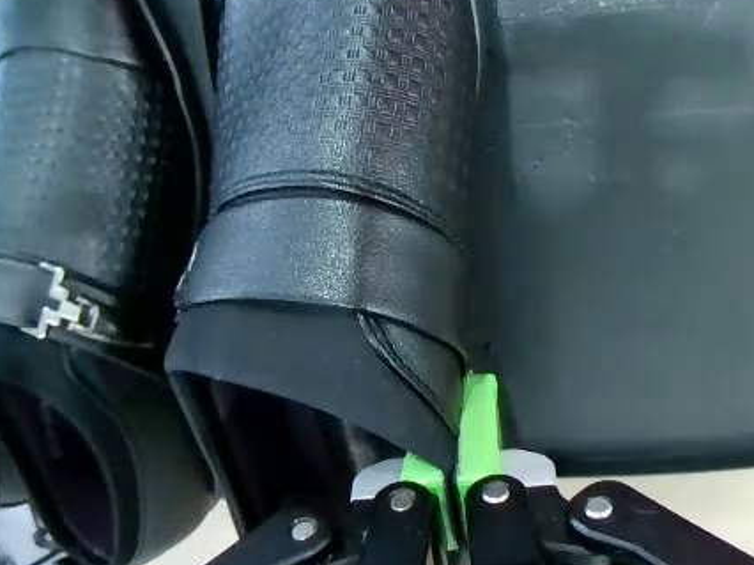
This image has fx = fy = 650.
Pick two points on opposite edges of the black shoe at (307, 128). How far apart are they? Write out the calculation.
True size: about 6.0 cm
Edges: (213, 118), (471, 146)
Size in pixels = sqrt((471 - 213)^2 + (146 - 118)^2) = 260 px
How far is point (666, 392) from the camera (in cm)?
23.4
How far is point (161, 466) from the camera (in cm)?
21.2
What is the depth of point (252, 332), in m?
0.112
